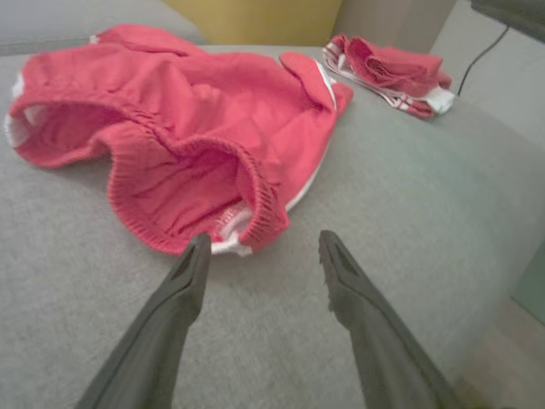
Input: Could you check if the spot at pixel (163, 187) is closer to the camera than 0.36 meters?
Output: yep
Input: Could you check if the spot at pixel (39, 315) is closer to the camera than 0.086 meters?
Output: nope
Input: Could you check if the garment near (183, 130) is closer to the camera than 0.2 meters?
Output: yep
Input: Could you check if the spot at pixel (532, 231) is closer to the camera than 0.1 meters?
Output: nope
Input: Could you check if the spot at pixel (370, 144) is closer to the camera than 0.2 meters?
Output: nope
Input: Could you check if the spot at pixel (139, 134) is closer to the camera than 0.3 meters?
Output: yep
